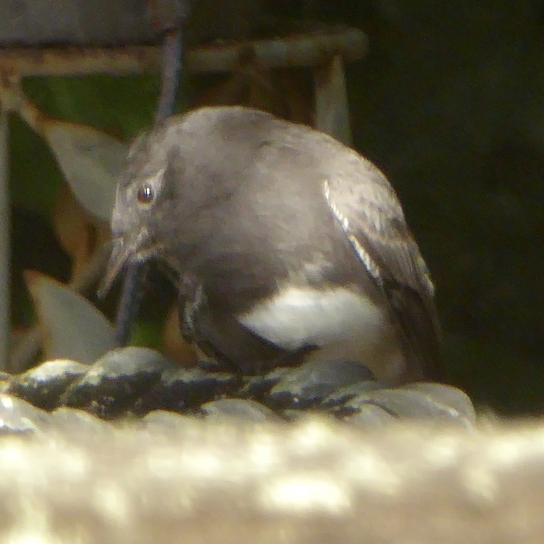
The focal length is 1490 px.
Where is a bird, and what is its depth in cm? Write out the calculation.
Pixel: (277, 245)
Edges: (130, 149), (440, 351)
Size in the image = √((440 − 130)² + (351 − 149)²) = 370 px
Physical size ≈ 10.5 cm
Distance from the camera = focal length × physical size ÷ size in the image = 1490 × 10.5 ÷ 370 = 42.3 cm
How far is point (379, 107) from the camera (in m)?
0.581
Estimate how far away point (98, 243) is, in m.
0.530
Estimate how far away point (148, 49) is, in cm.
43.7
